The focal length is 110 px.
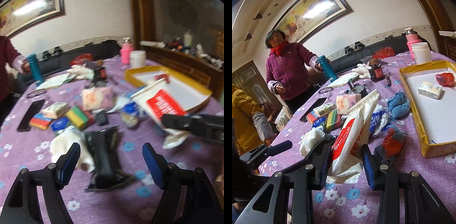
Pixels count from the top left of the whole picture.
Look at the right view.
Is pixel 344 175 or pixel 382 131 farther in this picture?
pixel 382 131

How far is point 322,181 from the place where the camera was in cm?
6.6

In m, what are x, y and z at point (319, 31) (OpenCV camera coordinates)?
(-0.449, -1.502, 1.519)

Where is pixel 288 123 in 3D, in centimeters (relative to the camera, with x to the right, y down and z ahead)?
(-30.6, 6.2, 52.6)

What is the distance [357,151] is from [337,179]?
3.6 cm

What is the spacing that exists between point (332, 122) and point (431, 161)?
10.27 inches

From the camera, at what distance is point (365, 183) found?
139 millimetres

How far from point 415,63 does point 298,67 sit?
37.77 inches

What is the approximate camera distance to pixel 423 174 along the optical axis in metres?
0.10

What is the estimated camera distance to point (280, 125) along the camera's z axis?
168.7 cm

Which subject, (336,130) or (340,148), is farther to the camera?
(336,130)

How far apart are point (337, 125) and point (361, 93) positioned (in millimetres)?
113

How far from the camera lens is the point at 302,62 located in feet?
3.10

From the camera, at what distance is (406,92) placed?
0.26 m

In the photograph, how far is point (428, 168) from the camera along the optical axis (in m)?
0.10

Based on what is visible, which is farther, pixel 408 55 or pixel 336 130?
pixel 408 55

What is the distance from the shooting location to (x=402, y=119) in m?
0.21
